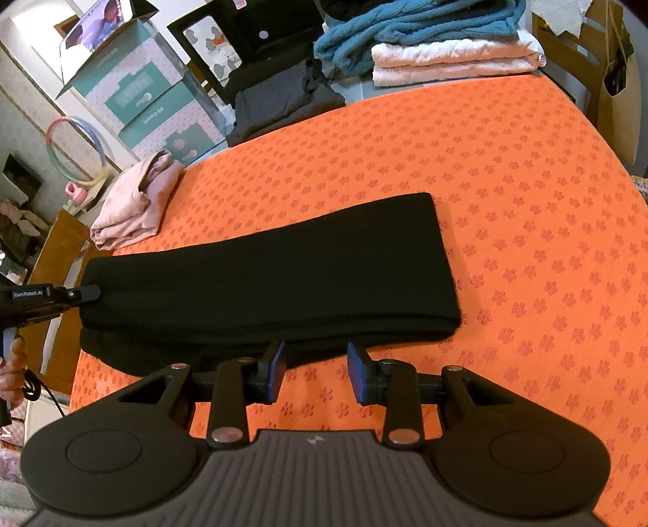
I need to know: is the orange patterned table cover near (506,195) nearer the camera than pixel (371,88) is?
Yes
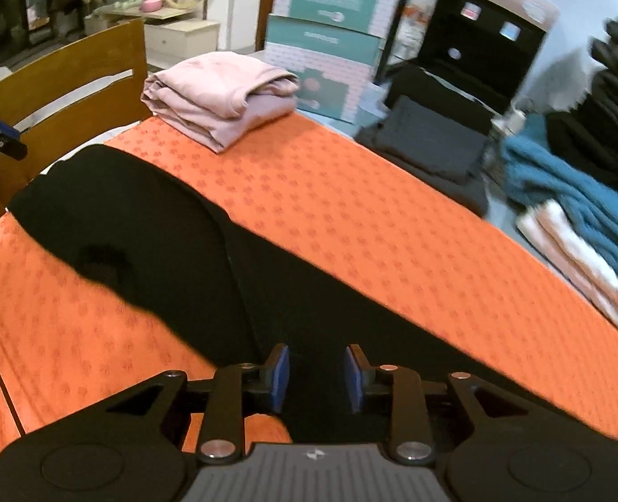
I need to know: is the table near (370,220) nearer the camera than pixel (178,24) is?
Yes
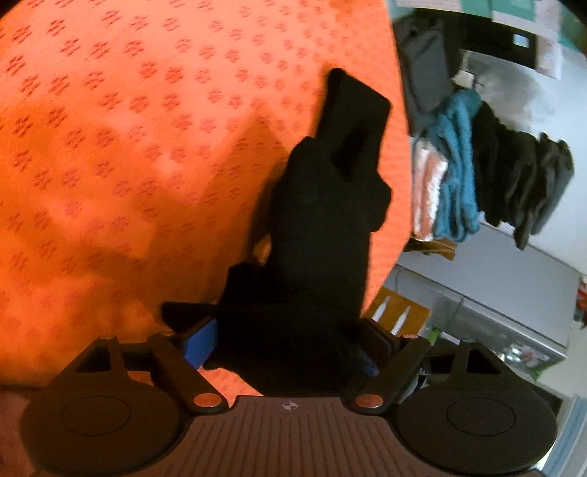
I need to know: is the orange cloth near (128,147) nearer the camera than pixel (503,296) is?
Yes
